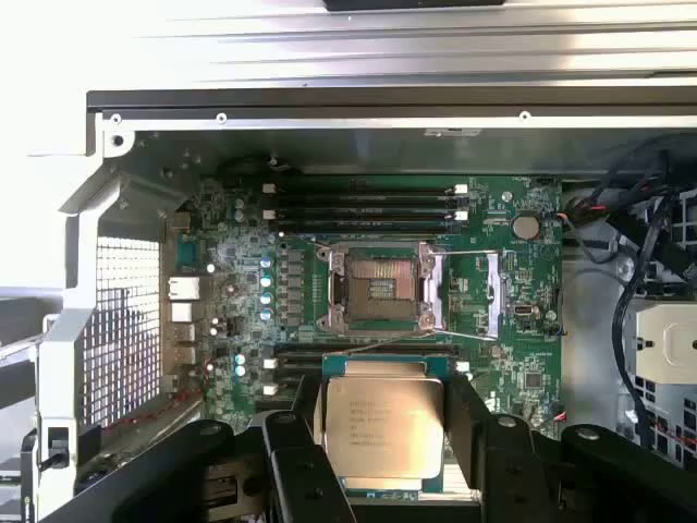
depth of the cpu cover at pixel <496, 295> ... 34 centimeters
range to the spot at <93, 45> ... 38 centimeters
camera range to the spot at <477, 80> ... 36 centimeters
the spot at <393, 367> distance to camera ... 14 centimeters
camera-to-spot at <493, 222> distance ... 34 centimeters
